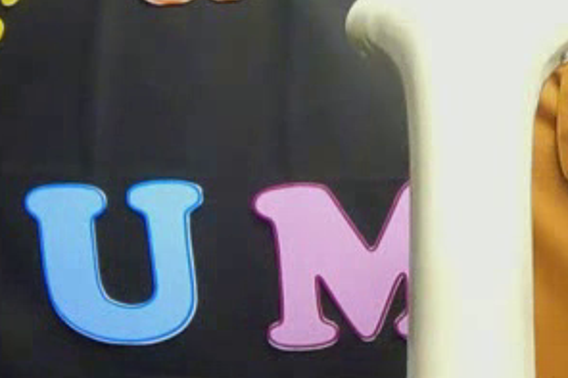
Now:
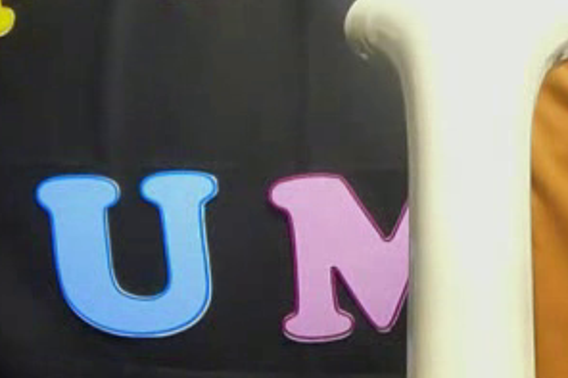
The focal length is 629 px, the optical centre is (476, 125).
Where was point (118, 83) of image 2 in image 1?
[104, 93]
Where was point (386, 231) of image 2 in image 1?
[370, 239]
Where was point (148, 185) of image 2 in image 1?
[135, 194]
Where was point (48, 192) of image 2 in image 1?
[37, 201]
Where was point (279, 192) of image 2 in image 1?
[263, 202]
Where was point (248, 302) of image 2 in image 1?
[234, 310]
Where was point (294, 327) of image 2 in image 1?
[279, 335]
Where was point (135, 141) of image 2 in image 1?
[122, 150]
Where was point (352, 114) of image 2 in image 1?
[333, 125]
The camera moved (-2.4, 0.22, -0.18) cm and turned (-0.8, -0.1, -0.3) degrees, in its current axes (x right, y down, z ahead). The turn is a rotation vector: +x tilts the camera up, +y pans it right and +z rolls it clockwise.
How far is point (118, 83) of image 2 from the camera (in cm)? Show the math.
In image 1: (104, 93)
Lens distortion: too large to triangulate
Depth ~ 92.5 cm
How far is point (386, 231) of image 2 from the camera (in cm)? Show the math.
In image 1: (370, 239)
Lens distortion: too large to triangulate
Depth ~ 99.3 cm
